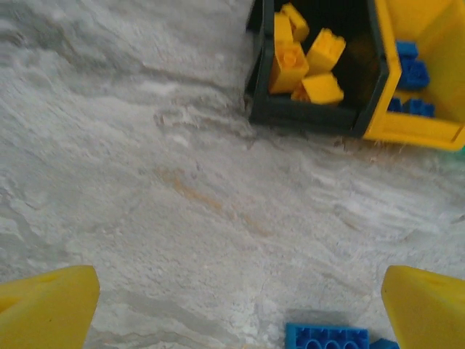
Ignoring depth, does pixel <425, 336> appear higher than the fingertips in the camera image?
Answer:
no
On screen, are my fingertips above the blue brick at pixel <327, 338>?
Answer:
yes
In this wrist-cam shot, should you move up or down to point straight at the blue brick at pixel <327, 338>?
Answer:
down
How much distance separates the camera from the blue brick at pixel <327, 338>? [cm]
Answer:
22.7
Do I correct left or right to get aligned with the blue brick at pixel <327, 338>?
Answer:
right
